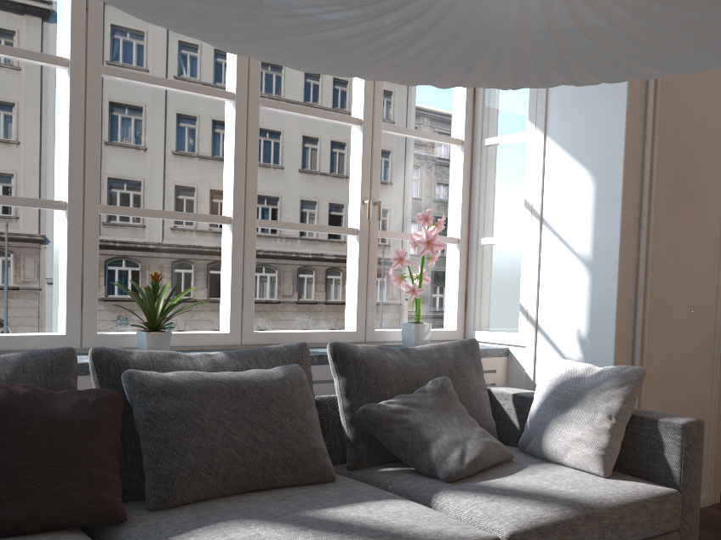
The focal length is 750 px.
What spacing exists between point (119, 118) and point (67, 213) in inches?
2042

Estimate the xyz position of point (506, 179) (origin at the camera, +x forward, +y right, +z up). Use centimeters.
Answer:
(2356, 454, 279)

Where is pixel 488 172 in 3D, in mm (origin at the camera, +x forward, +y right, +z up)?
(31308, 5261, 4012)

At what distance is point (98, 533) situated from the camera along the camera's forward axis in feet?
6.75

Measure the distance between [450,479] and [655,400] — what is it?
1.54 m

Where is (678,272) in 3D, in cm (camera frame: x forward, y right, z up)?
(370, 157, -1)

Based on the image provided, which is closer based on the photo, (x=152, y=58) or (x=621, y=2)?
(x=621, y=2)

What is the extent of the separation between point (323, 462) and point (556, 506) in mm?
769

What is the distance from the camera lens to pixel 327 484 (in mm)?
2480

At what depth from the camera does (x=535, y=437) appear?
9.76 ft

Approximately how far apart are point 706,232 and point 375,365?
6.62 ft

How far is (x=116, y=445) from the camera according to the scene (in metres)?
2.15

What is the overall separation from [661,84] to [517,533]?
2.37 meters

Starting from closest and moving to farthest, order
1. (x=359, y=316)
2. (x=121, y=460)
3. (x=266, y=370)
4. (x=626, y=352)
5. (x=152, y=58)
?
(x=121, y=460)
(x=266, y=370)
(x=626, y=352)
(x=359, y=316)
(x=152, y=58)

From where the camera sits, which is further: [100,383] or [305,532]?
[100,383]

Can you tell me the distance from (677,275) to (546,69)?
285 cm

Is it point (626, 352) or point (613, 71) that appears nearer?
point (613, 71)

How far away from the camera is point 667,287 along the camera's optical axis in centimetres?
365

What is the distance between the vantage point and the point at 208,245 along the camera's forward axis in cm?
5209

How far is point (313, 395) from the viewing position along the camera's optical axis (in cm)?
278

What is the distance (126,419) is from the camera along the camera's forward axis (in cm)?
231

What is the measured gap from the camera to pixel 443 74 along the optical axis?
1229mm

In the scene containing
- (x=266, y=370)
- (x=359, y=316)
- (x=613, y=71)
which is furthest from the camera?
(x=359, y=316)
